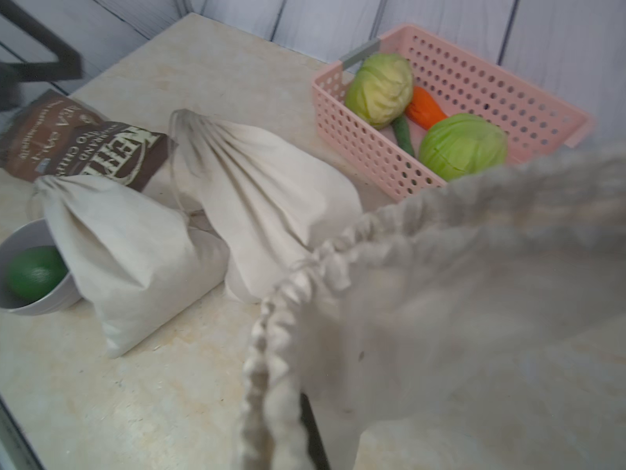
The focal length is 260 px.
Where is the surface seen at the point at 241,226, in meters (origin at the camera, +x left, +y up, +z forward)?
(0.063, 0.006, 0.227)

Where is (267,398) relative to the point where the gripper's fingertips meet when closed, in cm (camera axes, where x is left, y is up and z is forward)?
(0.4, 1.0, -1.5)

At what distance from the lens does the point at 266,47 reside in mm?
567

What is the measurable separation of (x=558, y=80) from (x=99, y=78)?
0.787m

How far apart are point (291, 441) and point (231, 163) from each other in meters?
0.224

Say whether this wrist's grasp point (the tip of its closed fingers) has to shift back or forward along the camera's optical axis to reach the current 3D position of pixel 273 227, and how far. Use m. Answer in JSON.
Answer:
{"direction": "forward", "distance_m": 0.138}

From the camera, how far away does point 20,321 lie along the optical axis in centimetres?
29.5

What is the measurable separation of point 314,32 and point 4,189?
613mm

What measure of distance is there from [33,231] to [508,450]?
0.564 metres

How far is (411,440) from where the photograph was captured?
25.3 cm

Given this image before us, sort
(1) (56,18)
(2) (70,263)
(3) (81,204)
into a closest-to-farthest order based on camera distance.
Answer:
(2) (70,263) → (3) (81,204) → (1) (56,18)

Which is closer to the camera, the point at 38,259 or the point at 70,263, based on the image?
the point at 70,263

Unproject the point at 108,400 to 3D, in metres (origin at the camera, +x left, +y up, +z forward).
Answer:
(0.228, -0.171, 0.260)

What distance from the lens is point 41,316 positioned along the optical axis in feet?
0.978

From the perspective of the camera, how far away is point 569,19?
0.368 metres

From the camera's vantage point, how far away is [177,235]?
0.852 ft

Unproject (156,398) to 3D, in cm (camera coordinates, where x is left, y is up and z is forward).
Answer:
(17.2, -16.7, 26.2)

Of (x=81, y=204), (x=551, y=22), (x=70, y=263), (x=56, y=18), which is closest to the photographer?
(x=70, y=263)

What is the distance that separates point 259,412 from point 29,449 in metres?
0.377

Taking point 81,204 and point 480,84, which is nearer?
point 81,204

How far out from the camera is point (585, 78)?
382mm

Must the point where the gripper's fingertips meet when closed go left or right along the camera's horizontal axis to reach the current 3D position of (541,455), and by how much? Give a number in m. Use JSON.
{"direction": "right", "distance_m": 0.217}

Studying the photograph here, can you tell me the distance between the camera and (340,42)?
1.736ft

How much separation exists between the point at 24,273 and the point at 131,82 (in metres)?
0.419

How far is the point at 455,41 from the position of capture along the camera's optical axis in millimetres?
431

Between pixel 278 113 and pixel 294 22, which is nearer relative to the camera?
pixel 278 113

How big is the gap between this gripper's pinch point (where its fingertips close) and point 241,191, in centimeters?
18.6
